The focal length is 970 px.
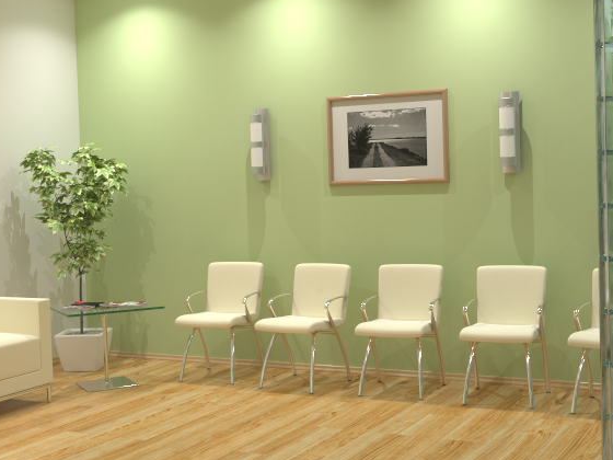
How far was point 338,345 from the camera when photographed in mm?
7715

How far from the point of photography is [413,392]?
6906 mm

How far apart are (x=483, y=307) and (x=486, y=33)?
77.8 inches

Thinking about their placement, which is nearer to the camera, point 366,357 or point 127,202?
point 366,357

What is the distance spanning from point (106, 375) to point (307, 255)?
1.81 meters

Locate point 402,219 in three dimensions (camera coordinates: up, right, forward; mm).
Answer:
(80, 732, 7397)

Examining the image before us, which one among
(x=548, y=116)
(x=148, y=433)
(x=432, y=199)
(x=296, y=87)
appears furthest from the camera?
(x=296, y=87)

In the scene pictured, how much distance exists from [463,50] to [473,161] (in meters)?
0.81

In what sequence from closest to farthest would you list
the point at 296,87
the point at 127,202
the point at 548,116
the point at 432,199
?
1. the point at 548,116
2. the point at 432,199
3. the point at 296,87
4. the point at 127,202

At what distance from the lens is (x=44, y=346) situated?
6.93 meters

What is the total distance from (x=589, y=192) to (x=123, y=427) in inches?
139

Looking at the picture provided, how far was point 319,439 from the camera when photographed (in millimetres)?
5743

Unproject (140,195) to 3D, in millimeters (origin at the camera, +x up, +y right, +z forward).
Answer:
(303, -1454, 8544)

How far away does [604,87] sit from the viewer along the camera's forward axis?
3.58 metres

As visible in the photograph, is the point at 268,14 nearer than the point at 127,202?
Yes

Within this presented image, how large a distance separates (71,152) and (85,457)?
3.85 metres

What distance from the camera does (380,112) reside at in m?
7.42

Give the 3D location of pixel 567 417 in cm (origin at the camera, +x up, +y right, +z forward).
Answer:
(-117, 163, 605)

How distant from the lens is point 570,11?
6709 mm

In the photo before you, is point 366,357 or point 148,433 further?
point 366,357

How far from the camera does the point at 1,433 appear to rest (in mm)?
6157

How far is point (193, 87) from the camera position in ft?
27.0

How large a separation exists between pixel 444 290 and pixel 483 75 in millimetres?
1620
